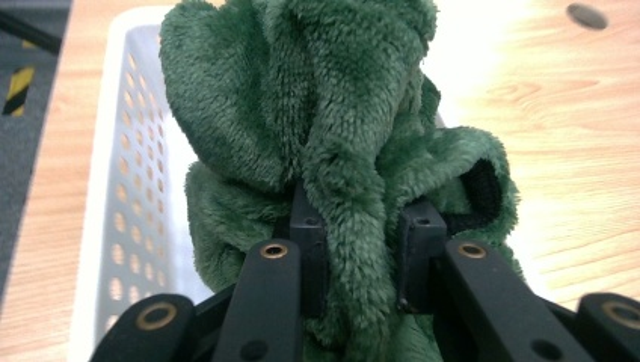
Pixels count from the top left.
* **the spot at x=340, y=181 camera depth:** 7.6 cm
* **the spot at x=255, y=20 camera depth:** 8.6 cm
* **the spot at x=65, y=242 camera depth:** 19.0 cm
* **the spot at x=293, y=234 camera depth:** 7.6 cm
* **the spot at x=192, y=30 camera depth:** 8.3 cm
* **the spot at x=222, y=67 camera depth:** 8.3 cm
